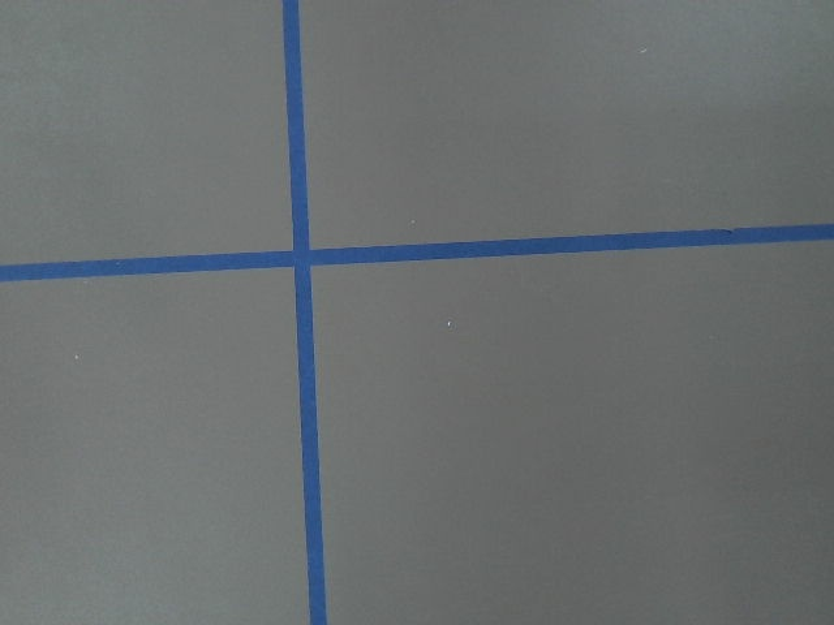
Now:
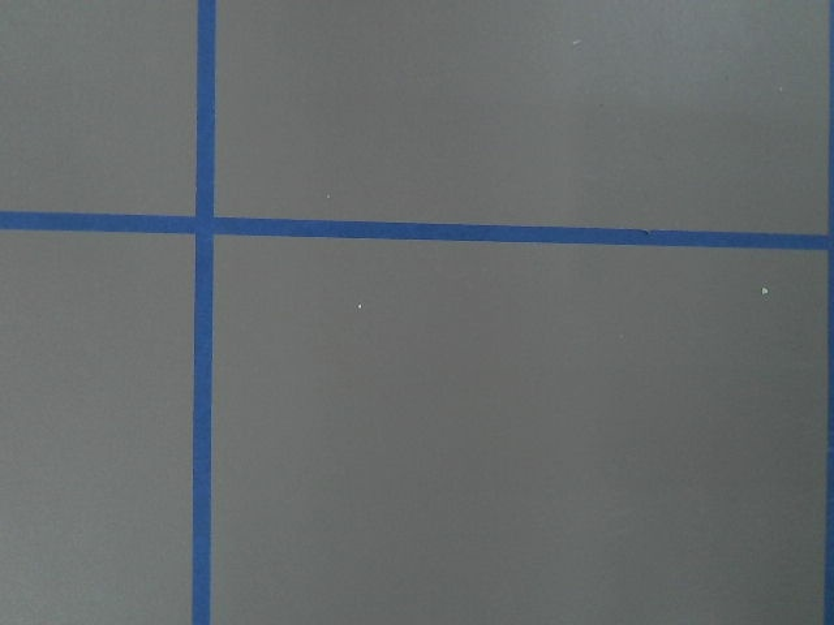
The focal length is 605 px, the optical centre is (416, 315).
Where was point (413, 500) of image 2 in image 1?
[513, 509]
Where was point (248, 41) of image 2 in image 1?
[331, 85]
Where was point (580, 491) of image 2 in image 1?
[681, 495]
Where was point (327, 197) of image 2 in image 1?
[412, 222]
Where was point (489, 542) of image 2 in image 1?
[591, 548]
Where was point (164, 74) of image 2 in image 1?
[258, 123]
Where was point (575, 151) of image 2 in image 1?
[650, 157]
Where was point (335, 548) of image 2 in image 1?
[441, 558]
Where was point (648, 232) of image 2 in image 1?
[731, 231]
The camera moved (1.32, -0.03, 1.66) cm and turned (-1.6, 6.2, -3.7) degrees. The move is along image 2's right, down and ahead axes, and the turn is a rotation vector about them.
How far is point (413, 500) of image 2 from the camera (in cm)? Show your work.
Same point in image 1: (513, 509)
Lens distortion: small
Without the rotation = (513, 509) rotated by (1.6, -6.2, 3.7) degrees = (434, 492)
Parallax in x = 434 - 413 = 21 px
Pixels from centre = 434 - 416 = 18 px
Depth = (focal length · move right - pixels from centre · move ahead) / parallax = (605 · 1.32 - 18 · 1.66) / 21 = (798.6 - 29.88) / 21 = 768.72 / 21 = 36.6 cm
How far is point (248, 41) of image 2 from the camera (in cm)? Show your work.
Same point in image 1: (331, 85)
Lens distortion: small
Without the rotation = (331, 85) rotated by (1.6, -6.2, 3.7) degrees = (278, 53)
Parallax in x = 278 - 248 = 30 px
Pixels from centre = 278 - 416 = -138 px
Depth = (focal length · move right - pixels from centre · move ahead) / parallax = (605 · 1.32 - (-138) · 1.66) / 30 = (798.6 - (-229.08)) / 30 = 1027.68 / 30 = 34.3 cm
